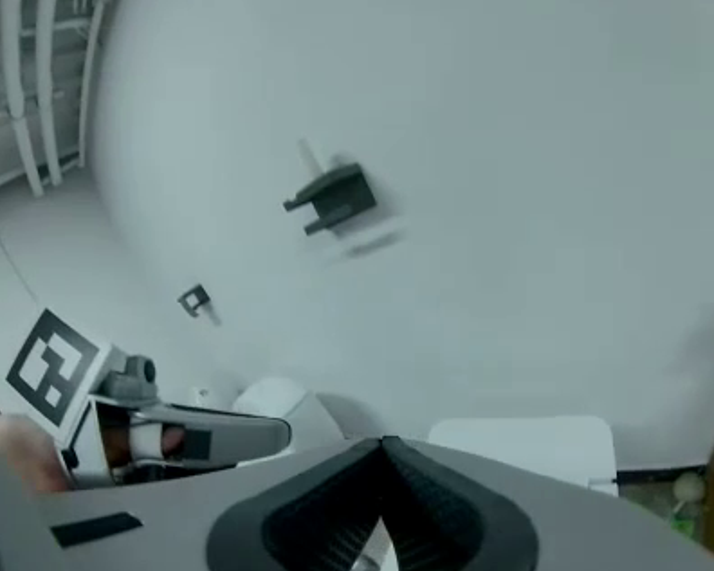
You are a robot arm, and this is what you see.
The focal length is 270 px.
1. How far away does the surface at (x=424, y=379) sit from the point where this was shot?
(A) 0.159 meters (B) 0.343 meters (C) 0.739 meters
C
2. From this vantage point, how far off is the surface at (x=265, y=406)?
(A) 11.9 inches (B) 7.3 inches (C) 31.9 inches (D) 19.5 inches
C
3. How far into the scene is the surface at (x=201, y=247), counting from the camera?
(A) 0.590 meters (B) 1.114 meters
B
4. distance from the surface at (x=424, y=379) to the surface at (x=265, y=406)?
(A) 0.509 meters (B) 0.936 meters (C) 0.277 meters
A
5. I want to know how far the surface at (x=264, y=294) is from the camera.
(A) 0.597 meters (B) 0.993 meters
B
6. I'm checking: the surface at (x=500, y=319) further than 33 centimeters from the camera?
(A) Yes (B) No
A
